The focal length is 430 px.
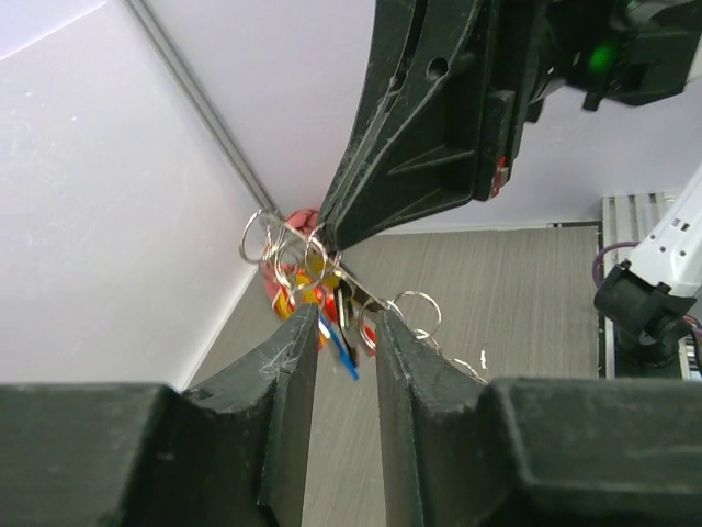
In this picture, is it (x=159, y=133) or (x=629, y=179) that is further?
(x=159, y=133)

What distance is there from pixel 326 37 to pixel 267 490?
2.503 ft

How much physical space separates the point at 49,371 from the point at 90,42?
1.752 feet

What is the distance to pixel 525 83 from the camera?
18.4 cm

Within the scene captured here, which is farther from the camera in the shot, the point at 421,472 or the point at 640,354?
the point at 640,354

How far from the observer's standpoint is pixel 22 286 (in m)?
0.623

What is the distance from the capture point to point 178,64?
82.7 cm

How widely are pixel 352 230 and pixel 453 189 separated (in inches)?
2.55

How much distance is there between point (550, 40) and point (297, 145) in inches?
28.79

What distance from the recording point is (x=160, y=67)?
81.2cm

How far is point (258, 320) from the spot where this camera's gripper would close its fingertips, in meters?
0.771

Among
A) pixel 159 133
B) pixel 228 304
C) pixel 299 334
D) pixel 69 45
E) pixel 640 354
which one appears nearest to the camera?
pixel 299 334

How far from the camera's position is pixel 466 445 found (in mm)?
46

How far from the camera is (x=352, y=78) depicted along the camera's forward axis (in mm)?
747

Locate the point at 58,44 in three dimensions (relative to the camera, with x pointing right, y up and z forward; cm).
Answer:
(-45.3, 34.2, 65.8)

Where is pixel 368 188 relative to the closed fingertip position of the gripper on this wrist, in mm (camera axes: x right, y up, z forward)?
(9, 47, 20)

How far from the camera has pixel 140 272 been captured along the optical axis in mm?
785

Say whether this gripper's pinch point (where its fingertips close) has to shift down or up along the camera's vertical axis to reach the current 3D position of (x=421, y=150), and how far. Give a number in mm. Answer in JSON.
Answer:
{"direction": "up", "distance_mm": 67}

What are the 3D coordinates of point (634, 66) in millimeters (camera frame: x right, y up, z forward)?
(159, 111, 238)

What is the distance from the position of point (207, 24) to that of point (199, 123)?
0.651 ft

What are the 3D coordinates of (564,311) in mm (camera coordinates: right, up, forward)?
(320, -69, 642)

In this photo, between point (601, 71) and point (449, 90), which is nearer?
point (449, 90)

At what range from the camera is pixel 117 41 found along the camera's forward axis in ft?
2.421

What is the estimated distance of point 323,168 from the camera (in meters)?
0.925

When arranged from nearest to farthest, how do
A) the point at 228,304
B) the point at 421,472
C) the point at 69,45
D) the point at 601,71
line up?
1. the point at 421,472
2. the point at 601,71
3. the point at 69,45
4. the point at 228,304

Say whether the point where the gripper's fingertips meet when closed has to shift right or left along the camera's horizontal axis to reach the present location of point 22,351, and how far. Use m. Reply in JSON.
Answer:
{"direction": "left", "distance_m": 0.480}

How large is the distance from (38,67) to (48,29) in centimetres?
6.5
